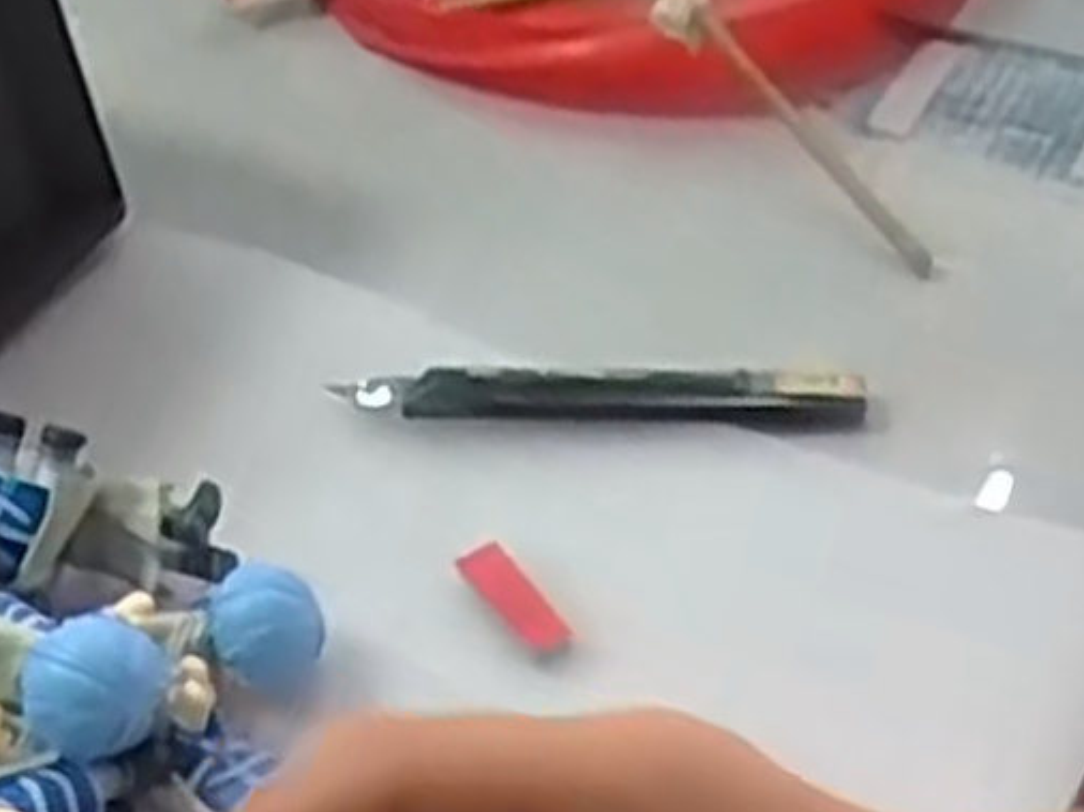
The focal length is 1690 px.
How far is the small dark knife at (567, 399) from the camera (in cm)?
45.2
